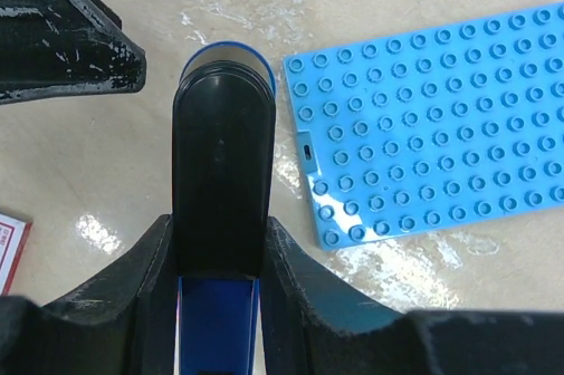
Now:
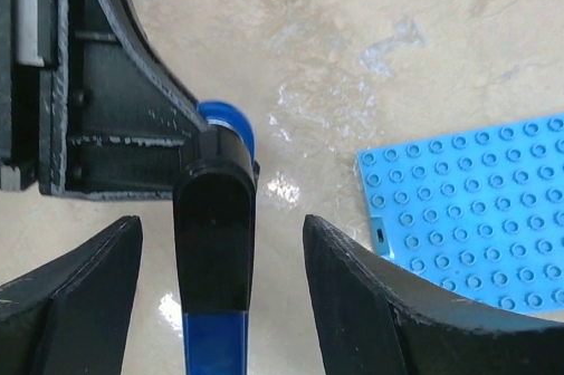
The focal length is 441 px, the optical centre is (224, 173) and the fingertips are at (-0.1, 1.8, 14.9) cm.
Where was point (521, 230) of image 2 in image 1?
[450, 142]
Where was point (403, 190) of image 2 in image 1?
[333, 100]
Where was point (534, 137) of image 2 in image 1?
[470, 41]
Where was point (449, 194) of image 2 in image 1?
[381, 105]
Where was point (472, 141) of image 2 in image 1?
[408, 44]
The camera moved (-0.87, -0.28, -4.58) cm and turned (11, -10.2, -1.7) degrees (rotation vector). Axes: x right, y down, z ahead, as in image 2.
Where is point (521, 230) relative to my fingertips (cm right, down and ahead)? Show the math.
Match in image 1: (450, 142)
Lens distortion: small
Without the rotation = (450, 142) rotated by (-11, 10.2, 1.7) degrees = (562, 237)
Shift in x = 562 − 521 = 41 px
Pixels from centre = 562 − 224 = 338 px
Depth = (focal length × move right − pixels from centre × move ahead) / shift = (441 × (-0.87) − 338 × (-4.58)) / 41 = (-383.67 − (-1548.04)) / 41 = 1164.37 / 41 = 28.4 cm
Right of the camera ≈ 19.3 cm
Down from the camera ≈ 3.8 cm
From the fingertips = (right, down, depth) − fingertips = (19.3, 3.8, 28.4) − (-0.1, 1.8, 14.9) = (19.4, 2.0, 13.5) cm
Between the fingers? no
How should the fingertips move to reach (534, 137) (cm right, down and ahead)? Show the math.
Match in image 1: (470, 41)
Lens distortion: small
Without the rotation = (470, 41) rotated by (-11, 10.2, 1.7) degrees = (576, 128)
Shift in x = 576 − 534 = 42 px
Pixels from centre = 576 − 224 = 352 px
Depth = (focal length × move right − pixels from centre × move ahead) / shift = (441 × (-0.87) − 352 × (-4.58)) / 42 = (-383.67 − (-1612.16)) / 42 = 1228.49 / 42 = 29.2 cm
Right of the camera ≈ 20.8 cm
Down from the camera ≈ -2.4 cm
From the fingertips = (right, down, depth) − fingertips = (20.8, -2.4, 29.2) − (-0.1, 1.8, 14.9) = (20.9, -4.2, 14.3) cm
Between the fingers? no
